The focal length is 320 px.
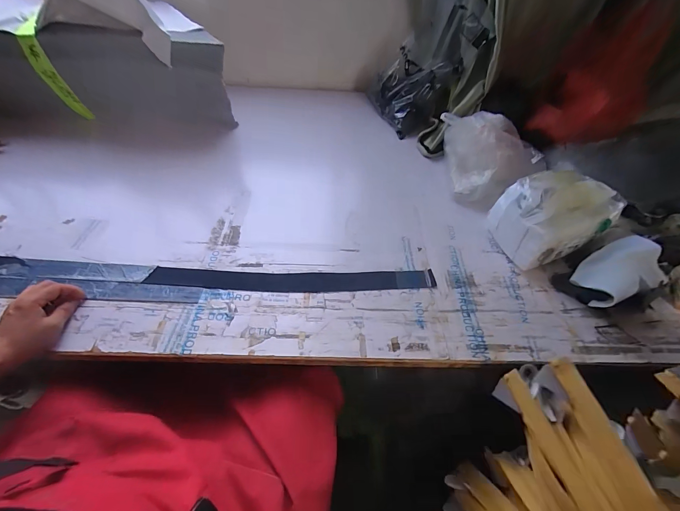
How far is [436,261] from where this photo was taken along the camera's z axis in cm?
60.7

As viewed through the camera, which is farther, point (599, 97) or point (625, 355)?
point (599, 97)

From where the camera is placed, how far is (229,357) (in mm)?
477

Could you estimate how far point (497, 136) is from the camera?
67.0cm

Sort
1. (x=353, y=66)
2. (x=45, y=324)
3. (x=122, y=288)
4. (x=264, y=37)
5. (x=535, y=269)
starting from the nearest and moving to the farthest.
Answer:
(x=45, y=324)
(x=122, y=288)
(x=535, y=269)
(x=264, y=37)
(x=353, y=66)

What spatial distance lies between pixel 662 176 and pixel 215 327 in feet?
3.081

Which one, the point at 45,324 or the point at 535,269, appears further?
the point at 535,269

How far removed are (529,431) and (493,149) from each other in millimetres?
524

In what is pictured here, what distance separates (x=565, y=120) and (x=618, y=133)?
0.381ft

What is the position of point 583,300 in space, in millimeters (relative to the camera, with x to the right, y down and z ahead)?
(417, 76, 550)

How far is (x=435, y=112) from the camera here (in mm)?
883

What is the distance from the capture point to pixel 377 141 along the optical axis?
3.028 feet

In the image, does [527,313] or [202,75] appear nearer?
[527,313]

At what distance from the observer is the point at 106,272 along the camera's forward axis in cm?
55.5

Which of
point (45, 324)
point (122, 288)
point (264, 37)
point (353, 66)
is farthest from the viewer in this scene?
point (353, 66)

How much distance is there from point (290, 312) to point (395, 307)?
176 millimetres

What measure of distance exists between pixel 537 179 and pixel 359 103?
55.9 centimetres

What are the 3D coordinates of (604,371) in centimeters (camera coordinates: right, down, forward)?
(39.3, 17.2, 47.7)

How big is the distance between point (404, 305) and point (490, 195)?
0.330 metres

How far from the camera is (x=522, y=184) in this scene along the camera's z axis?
1.907 ft

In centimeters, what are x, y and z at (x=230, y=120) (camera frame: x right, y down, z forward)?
(-29.1, -35.8, 85.0)

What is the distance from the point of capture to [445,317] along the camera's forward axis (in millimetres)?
531

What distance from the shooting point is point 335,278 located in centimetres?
57.3
